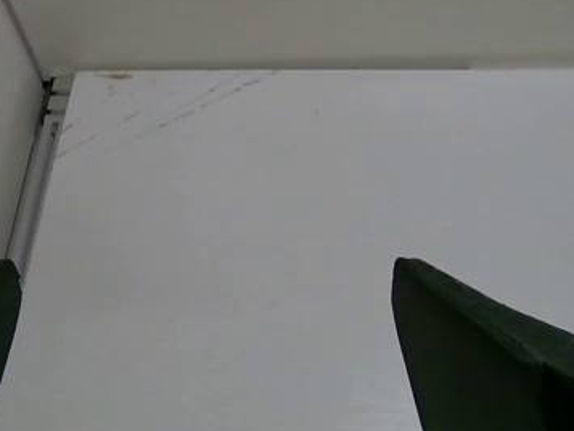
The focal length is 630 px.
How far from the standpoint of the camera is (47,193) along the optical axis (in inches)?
26.05

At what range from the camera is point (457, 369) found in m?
0.113

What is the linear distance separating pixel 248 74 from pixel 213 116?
0.242 ft

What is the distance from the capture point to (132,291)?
607 mm

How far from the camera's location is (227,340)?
1.920ft

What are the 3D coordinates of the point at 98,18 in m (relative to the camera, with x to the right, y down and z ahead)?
(-0.212, -0.221, 0.685)

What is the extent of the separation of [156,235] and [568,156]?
441mm

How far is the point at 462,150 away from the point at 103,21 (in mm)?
421

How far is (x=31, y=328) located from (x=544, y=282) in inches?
19.31

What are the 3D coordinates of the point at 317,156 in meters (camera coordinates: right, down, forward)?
(0.032, -0.064, 0.689)

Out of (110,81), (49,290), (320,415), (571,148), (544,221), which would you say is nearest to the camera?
(320,415)

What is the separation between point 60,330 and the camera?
58.6 centimetres

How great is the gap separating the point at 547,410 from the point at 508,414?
1.2 centimetres

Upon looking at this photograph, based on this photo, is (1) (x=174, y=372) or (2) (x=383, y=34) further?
(2) (x=383, y=34)

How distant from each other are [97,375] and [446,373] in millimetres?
505

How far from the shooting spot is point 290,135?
2.308ft

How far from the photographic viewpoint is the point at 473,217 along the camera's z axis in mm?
653

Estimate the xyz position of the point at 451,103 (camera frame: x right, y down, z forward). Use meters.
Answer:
(0.183, -0.126, 0.727)

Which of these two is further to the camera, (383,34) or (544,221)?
(383,34)

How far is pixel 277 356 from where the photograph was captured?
1.897 feet

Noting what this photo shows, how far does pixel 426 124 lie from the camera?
71.2 cm

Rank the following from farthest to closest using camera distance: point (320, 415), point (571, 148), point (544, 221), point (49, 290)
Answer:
point (571, 148)
point (544, 221)
point (49, 290)
point (320, 415)

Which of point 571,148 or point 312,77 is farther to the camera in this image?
point 312,77
